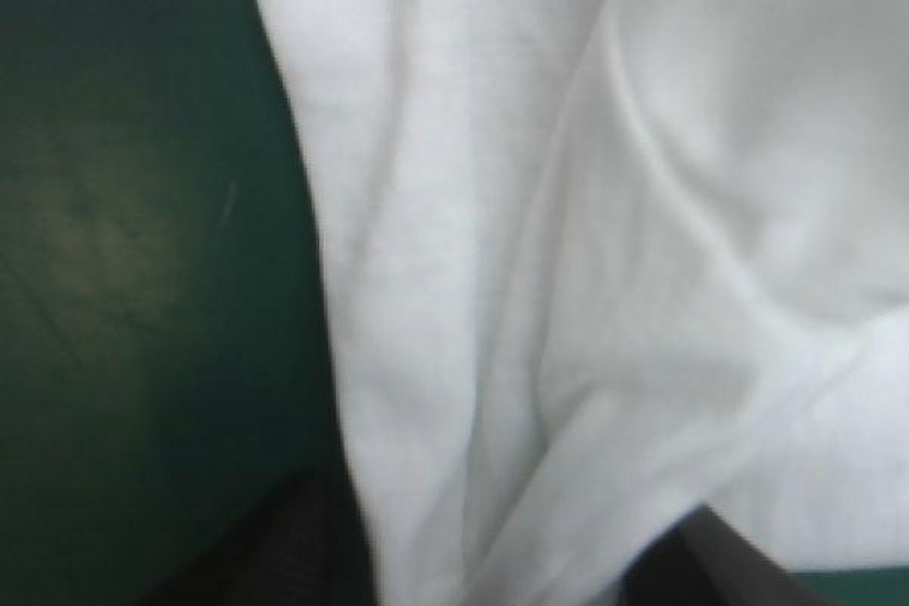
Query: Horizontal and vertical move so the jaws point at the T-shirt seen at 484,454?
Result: left 0.0 centimetres and up 1.1 centimetres
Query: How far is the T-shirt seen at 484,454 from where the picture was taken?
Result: 11.8 centimetres
